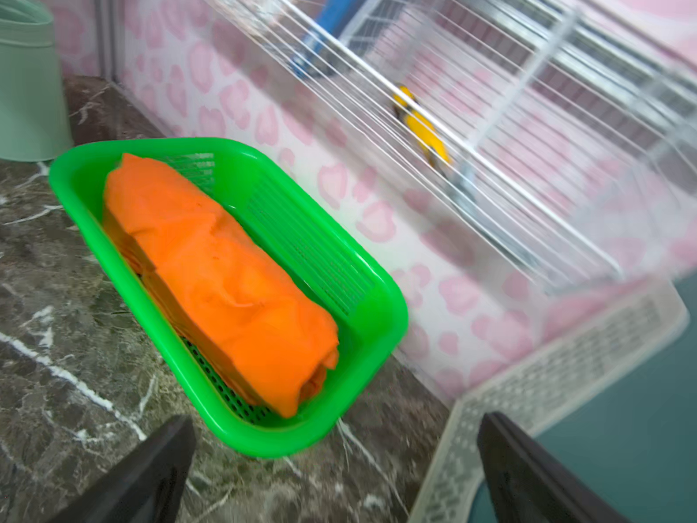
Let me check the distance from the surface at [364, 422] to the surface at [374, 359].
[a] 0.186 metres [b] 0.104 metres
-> b
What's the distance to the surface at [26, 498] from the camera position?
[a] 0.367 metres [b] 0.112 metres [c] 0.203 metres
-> c
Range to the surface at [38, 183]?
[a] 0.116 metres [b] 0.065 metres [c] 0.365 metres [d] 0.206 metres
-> c
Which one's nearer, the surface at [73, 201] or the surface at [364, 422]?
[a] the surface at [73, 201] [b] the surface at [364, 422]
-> a
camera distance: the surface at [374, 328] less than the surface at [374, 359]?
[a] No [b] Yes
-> a
